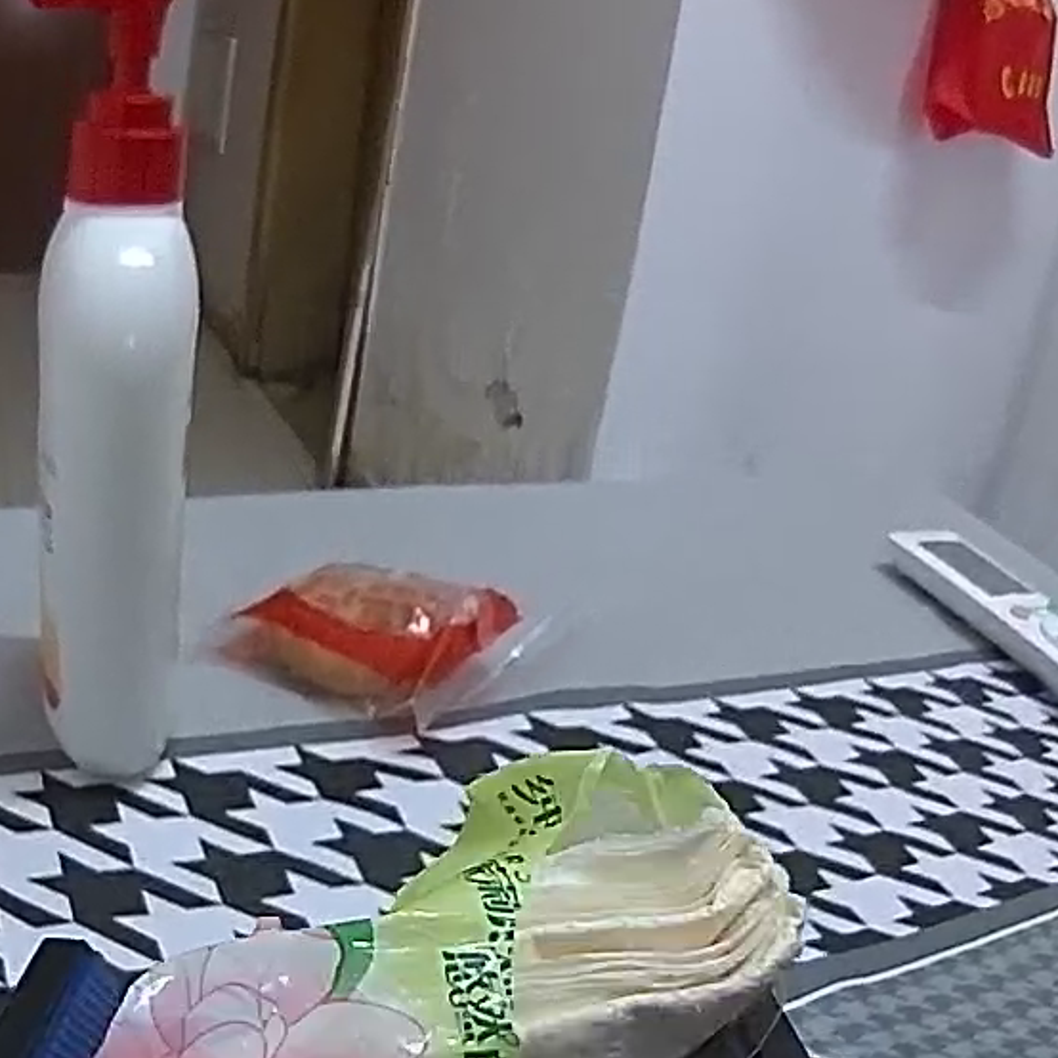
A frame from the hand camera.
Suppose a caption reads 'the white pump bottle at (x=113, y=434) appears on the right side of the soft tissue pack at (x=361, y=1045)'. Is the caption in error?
yes

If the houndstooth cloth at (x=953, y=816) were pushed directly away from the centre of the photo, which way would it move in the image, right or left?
right

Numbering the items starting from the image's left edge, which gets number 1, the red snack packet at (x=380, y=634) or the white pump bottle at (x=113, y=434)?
the white pump bottle

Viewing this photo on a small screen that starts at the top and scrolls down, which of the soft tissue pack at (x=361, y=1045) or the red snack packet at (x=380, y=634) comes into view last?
the soft tissue pack

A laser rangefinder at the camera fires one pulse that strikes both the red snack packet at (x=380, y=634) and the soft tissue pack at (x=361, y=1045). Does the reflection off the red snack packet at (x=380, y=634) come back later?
yes

